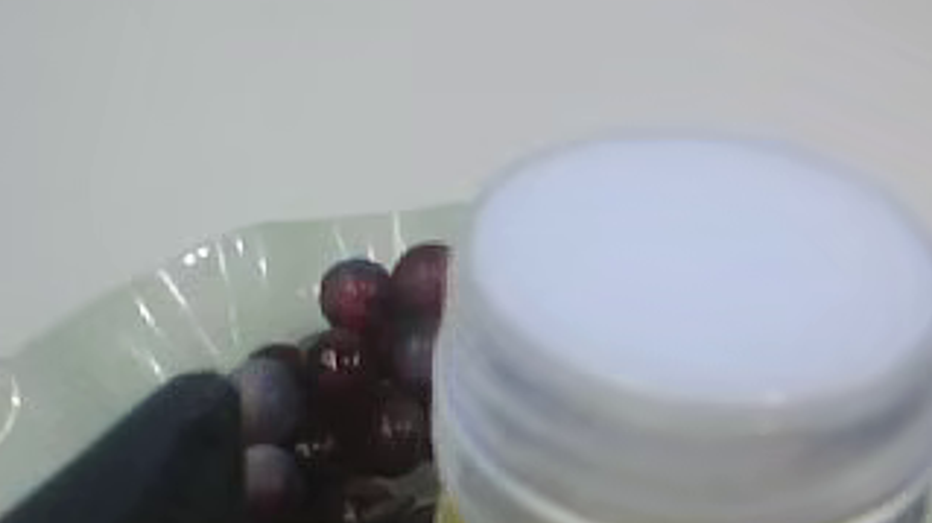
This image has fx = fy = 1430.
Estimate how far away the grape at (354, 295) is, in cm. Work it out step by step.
Real size ≈ 1.8 cm
Edge pixels: (354, 258), (354, 331)
Apparent size = 331 - 258 = 73 px
Depth = focal length × real size / apparent size = 1430 × 1.8 / 73 = 35.3 cm
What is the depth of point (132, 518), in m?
0.09
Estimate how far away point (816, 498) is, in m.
0.10
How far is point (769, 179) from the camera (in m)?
0.12
